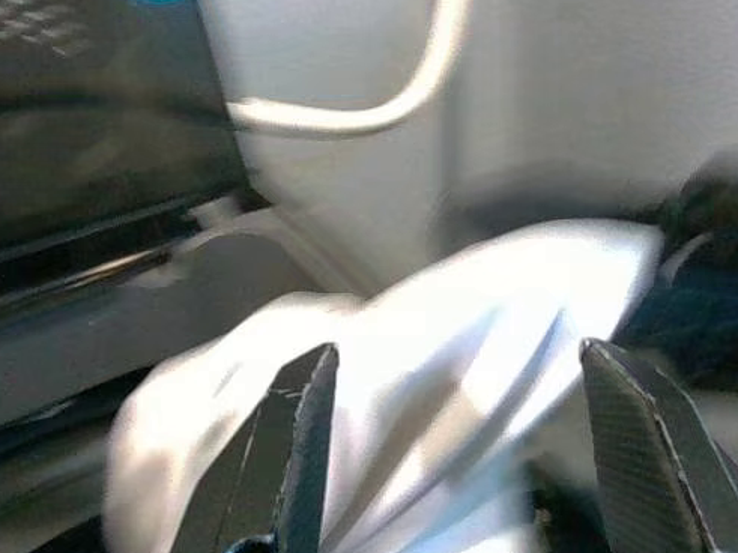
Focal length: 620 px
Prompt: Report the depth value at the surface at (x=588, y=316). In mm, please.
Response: 131

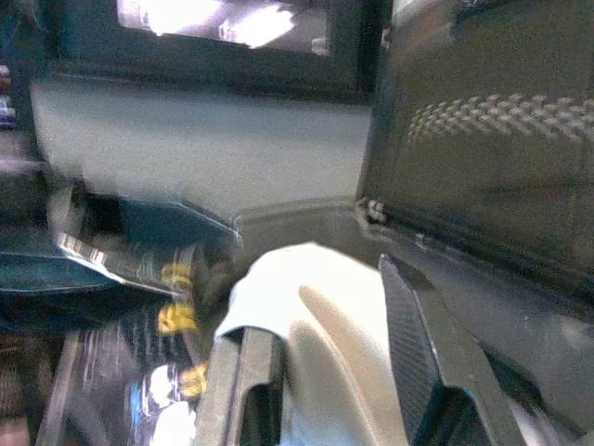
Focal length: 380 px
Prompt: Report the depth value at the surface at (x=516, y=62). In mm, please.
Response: 377

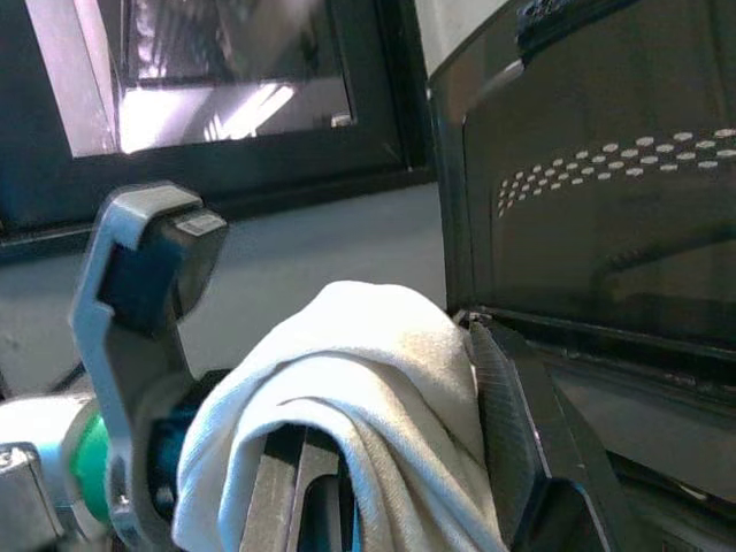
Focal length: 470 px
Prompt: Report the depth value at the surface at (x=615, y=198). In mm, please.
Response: 365

